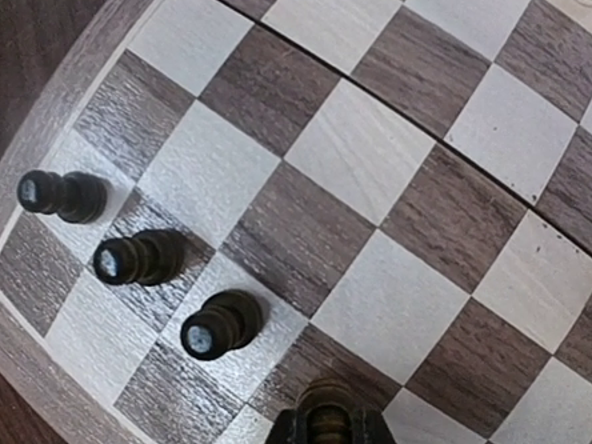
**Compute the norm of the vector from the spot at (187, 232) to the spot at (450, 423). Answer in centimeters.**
approximately 8.8 centimeters

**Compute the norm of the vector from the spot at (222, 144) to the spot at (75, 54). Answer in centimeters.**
approximately 6.2 centimeters

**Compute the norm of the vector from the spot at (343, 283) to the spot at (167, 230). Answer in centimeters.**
approximately 5.0 centimeters

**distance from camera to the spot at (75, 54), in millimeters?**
approximately 128 millimeters

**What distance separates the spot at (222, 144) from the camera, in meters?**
approximately 0.120 meters

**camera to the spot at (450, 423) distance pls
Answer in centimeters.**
approximately 11.0 centimeters

